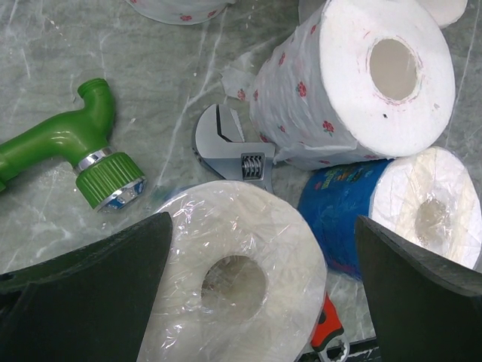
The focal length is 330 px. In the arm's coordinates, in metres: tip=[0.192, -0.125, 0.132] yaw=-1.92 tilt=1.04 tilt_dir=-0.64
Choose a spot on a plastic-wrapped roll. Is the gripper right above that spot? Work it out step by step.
Plastic-wrapped roll: at (354, 97)
Where the gripper would land: (244, 219)
Offset right in the picture ≈ 0.061 m
Offset up in the picture ≈ 0.070 m
Picture right, in the arm's axes = (cos(yaw), sin(yaw)) = (cos(-1.92), sin(-1.92)) = (-0.342, -0.940)
Picture up, in the arm's axes = (-sin(yaw), cos(yaw)) = (0.940, -0.342)
Move = offset right × picture right + offset up × picture up = 0.061 × (-0.342, -0.940) + 0.070 × (0.940, -0.342) = (0.045, -0.081) m
Goal = tip + move = (0.192, -0.125) + (0.045, -0.081) = (0.237, -0.206) m
Length of the move = √(0.045² + (-0.081)²) = 0.093 m
Lined up (within 0.02 m)? 0.093 ≥ 0.02, so no
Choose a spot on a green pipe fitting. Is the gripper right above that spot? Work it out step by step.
Green pipe fitting: at (70, 135)
Where the gripper would land: (244, 219)
Offset right in the picture ≈ -0.089 m
Offset up in the picture ≈ 0.051 m
Picture right, in the arm's axes = (cos(yaw), sin(yaw)) = (cos(-1.92), sin(-1.92)) = (-0.342, -0.940)
Picture up, in the arm's axes = (-sin(yaw), cos(yaw)) = (0.940, -0.342)
Move = offset right × picture right + offset up × picture up = -0.089 × (-0.342, -0.940) + 0.051 × (0.940, -0.342) = (0.078, 0.066) m
Goal = tip + move = (0.192, -0.125) + (0.078, 0.066) = (0.270, -0.059) m
Length of the move = √(0.078² + 0.066²) = 0.102 m
Lined up (within 0.02 m)? 0.102 ≥ 0.02, so no
